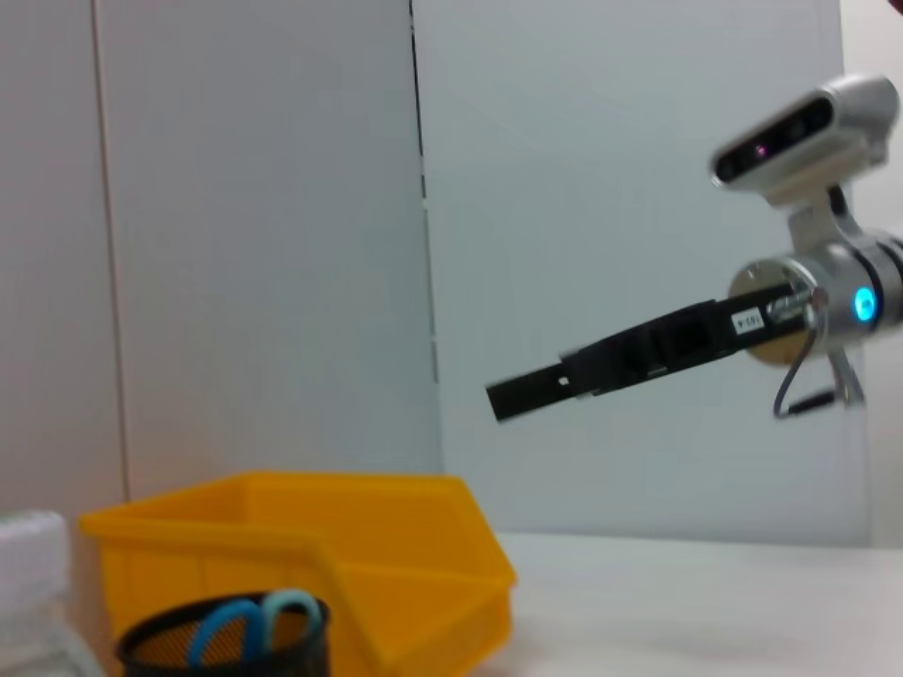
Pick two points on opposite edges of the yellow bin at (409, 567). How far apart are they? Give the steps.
Actual span ≈ 24.0 cm
Edge pixels: (103, 569), (514, 579)
Apparent span = √((514 − 103)² + (579 − 569)²) = 411 px
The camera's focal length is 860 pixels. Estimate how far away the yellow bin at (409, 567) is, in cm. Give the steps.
Depth = focal length × actual span / apparent span = 860 × 24.0 / 411 = 50.2 cm
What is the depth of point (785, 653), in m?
0.521
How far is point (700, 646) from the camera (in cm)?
54.5
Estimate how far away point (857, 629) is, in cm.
55.0
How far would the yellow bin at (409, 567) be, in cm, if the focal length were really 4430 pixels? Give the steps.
Depth = focal length × actual span / apparent span = 4430 × 24.0 / 411 = 258.7 cm
